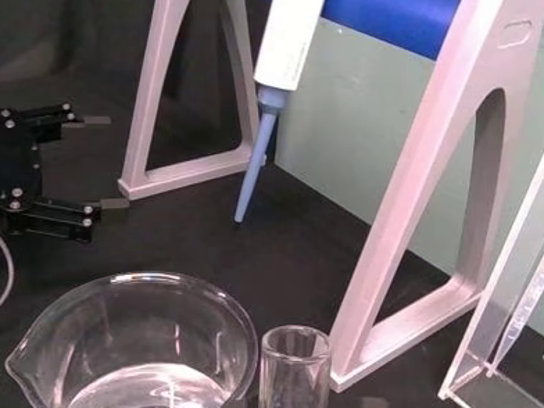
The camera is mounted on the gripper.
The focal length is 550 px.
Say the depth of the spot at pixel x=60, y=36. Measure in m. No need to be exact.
The spot at pixel x=60, y=36 sits about 0.78 meters away.
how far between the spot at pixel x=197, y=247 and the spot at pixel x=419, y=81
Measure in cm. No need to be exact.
Around 47 centimeters, point to point.
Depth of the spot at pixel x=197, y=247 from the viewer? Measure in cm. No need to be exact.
Somewhere near 49 centimeters.
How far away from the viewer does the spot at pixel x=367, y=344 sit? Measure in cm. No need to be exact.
Depth: 39 centimeters.
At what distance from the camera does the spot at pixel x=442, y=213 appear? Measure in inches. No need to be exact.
It's about 33 inches away.
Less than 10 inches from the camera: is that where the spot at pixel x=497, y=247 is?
No
